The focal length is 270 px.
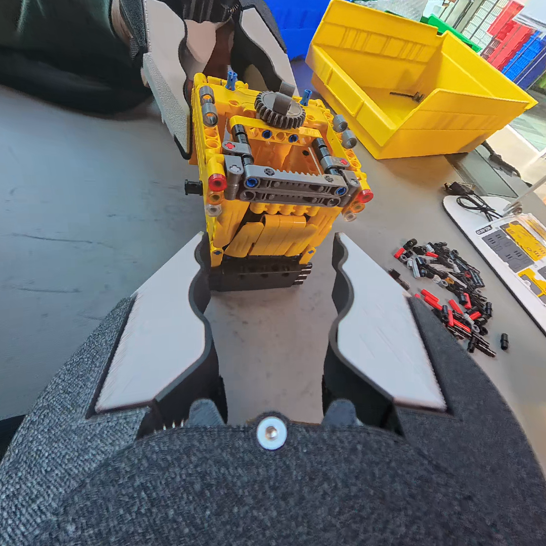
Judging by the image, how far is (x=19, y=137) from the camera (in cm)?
20.8

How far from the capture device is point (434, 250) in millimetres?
281

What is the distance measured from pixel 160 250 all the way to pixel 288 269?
0.093m

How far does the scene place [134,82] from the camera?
0.871ft

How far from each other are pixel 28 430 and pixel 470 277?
0.340 m

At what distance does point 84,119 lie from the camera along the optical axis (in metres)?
0.239

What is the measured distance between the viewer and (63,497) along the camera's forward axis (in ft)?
0.160

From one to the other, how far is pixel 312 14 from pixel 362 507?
0.589 metres

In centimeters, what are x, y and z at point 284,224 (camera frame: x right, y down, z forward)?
(0.6, -2.8, 14.4)

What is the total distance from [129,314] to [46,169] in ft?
0.642

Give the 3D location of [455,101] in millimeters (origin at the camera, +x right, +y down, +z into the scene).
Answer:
(214, -203, 303)

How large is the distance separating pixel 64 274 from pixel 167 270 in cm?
10.8

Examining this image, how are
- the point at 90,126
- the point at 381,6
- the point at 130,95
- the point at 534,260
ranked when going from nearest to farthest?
the point at 90,126, the point at 130,95, the point at 534,260, the point at 381,6

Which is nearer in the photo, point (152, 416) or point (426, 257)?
point (152, 416)

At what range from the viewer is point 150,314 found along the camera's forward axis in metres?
0.084

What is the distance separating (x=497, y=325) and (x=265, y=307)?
22.9 cm

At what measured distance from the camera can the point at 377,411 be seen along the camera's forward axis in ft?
0.220

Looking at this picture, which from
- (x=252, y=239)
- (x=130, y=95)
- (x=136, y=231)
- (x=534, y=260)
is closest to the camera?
(x=252, y=239)

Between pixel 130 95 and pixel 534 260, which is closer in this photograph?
pixel 130 95

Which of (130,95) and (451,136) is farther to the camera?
(451,136)

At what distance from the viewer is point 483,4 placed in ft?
11.976

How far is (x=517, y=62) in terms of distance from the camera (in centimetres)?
340.8

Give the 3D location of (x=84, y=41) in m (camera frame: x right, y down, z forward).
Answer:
(-0.170, -0.209, 0.230)
